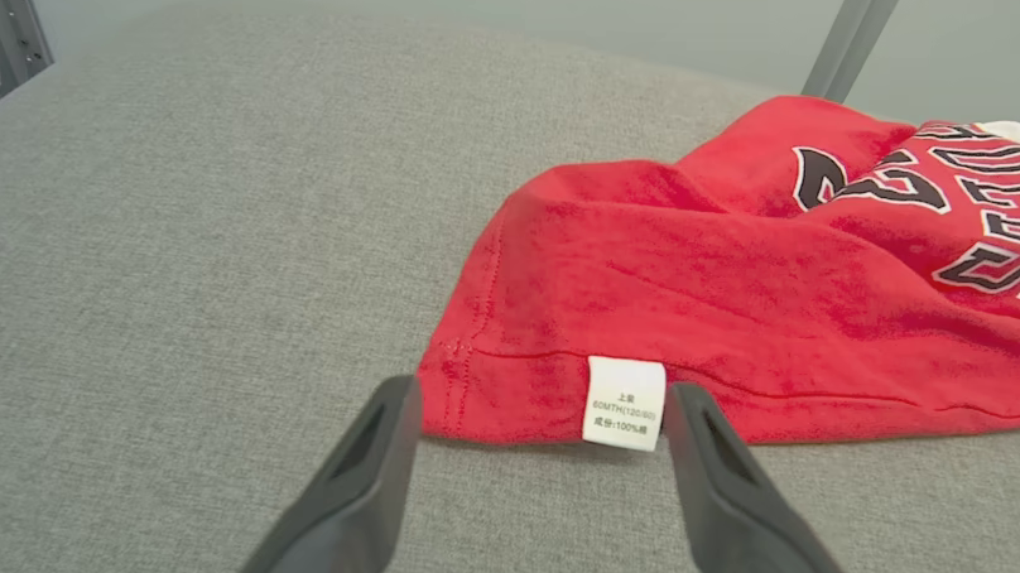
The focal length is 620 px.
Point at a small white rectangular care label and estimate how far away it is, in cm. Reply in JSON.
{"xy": [629, 383], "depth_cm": 19.4}
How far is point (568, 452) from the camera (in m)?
0.202
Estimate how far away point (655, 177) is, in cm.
23.6
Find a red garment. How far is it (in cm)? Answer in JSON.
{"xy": [898, 278], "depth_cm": 23.6}
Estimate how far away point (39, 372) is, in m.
0.194
